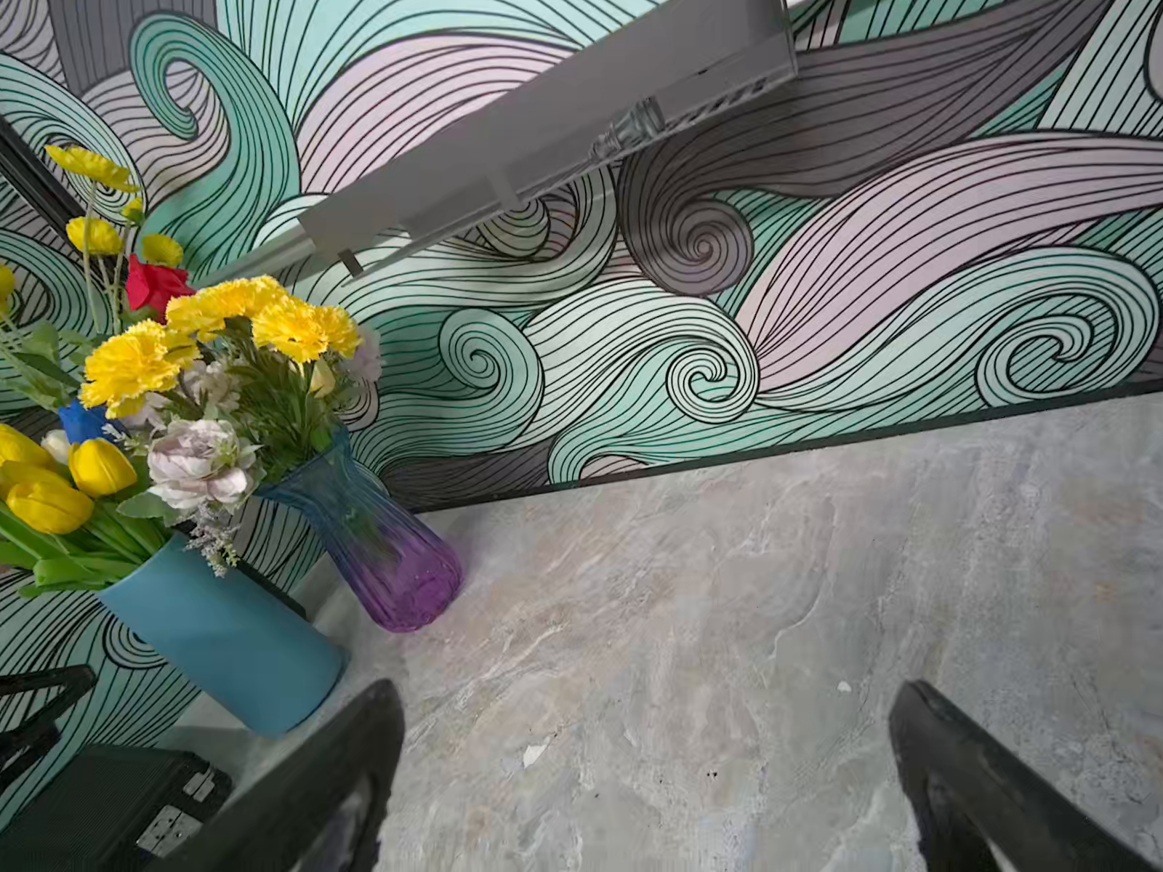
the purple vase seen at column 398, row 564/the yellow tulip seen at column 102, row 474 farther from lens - The purple vase
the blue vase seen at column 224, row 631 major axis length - 215 millimeters
